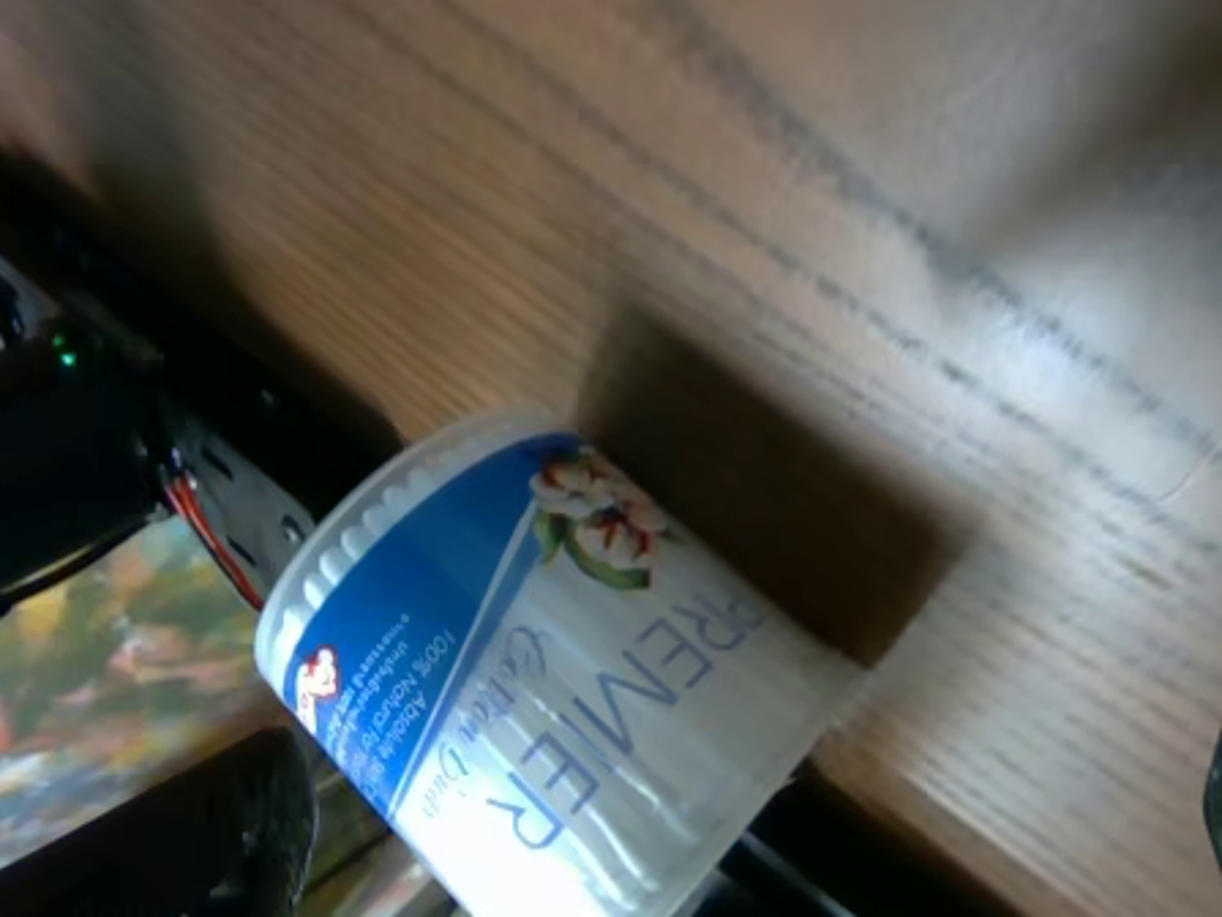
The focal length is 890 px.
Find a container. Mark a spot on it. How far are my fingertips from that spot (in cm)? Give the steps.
Where the fingertips would meet: pixel (742, 801), depth ≈ 9.5 cm
Container: pixel (568, 700), depth ≈ 13.3 cm
Ahead = object depth - fingertip depth = 13.3 - 9.5 = 3.8 cm
Right of the fingertips ≈ -2.6 cm
Down from the fingertips ≈ -0.1 cm
Total distance = sqrt(ahead^2 + right^2 + down^2) = sqrt(3.8^2 + (-2.6)^2 + (-0.1)^2) = 4.6 cm
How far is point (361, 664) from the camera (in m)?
0.139
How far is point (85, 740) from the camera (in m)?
1.094
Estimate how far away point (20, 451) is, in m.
0.242
